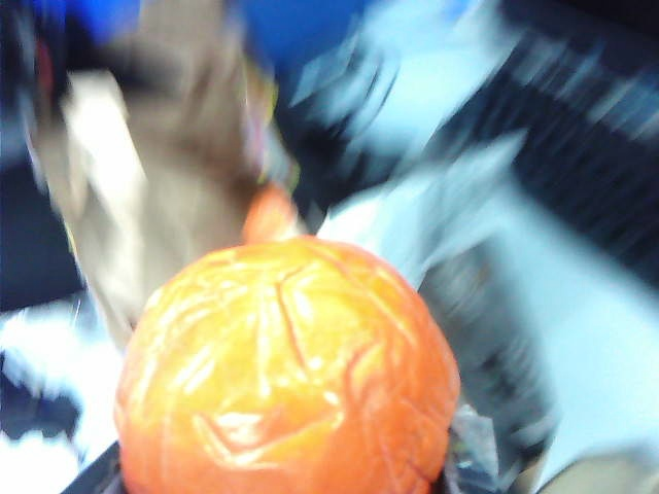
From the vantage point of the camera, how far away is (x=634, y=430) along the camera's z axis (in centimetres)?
37.8

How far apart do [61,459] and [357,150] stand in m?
0.48

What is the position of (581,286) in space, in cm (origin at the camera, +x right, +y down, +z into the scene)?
(22.4, 3.8, 43.0)

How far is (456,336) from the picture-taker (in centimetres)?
44.5

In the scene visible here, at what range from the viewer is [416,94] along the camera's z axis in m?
0.57

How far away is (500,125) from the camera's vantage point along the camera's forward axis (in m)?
0.49

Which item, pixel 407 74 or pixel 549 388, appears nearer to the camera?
pixel 549 388

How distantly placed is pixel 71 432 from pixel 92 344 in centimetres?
9.9

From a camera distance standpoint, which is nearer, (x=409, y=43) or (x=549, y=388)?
(x=549, y=388)

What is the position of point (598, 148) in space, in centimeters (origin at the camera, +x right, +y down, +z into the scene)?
(24.7, -9.1, 44.1)

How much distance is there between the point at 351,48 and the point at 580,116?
0.29 meters

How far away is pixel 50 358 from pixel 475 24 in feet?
2.16

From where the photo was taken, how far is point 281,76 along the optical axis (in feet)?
2.05

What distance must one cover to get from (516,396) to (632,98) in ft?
0.99

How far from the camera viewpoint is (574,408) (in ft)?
1.30

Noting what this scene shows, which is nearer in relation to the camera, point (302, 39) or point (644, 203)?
point (644, 203)

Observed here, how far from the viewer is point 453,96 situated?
0.55 m

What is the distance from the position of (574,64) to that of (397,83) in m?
0.20

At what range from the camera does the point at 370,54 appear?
614 mm

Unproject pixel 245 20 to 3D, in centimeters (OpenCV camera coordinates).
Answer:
(-10.5, -26.5, 55.2)

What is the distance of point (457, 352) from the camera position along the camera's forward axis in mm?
440
